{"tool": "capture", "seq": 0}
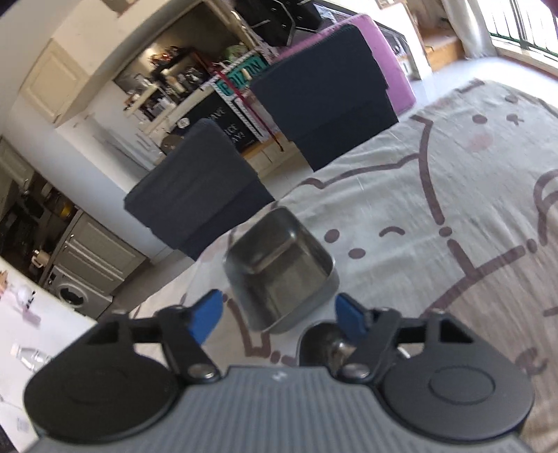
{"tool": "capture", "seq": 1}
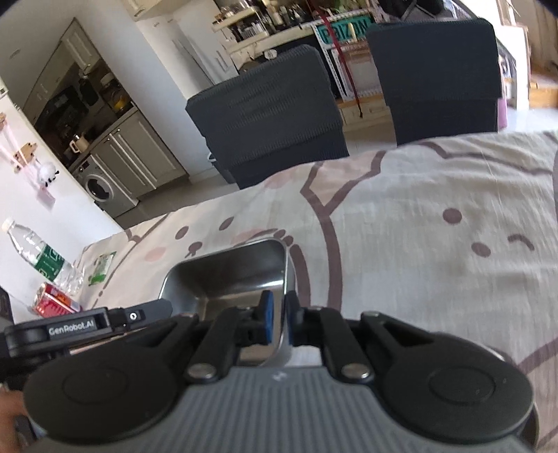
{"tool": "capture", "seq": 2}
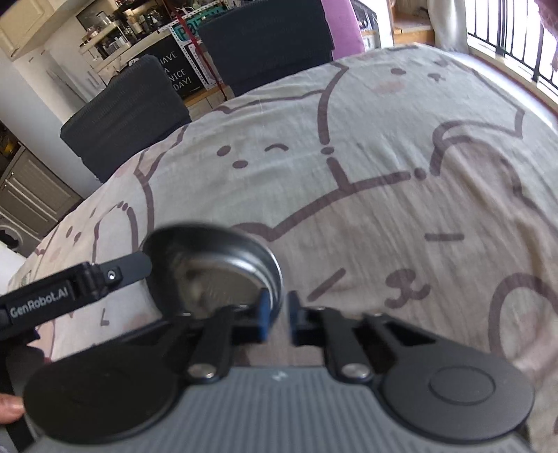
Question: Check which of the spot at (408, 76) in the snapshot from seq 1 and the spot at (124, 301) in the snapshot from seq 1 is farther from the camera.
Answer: spot at (408, 76) in the snapshot from seq 1

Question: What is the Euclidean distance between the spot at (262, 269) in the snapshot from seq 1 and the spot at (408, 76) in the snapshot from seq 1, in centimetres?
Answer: 67.4

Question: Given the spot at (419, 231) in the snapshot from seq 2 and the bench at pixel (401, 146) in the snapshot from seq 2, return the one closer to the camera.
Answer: spot at (419, 231) in the snapshot from seq 2

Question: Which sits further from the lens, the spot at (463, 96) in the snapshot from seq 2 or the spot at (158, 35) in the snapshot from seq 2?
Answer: spot at (158, 35) in the snapshot from seq 2

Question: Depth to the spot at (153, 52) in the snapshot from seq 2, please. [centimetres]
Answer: 126.2

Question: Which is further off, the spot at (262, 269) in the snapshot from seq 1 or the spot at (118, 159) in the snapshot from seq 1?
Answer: spot at (118, 159) in the snapshot from seq 1

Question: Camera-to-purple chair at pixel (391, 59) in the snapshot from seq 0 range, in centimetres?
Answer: 128.8

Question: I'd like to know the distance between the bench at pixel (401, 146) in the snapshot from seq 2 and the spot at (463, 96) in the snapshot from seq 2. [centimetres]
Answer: 14.7

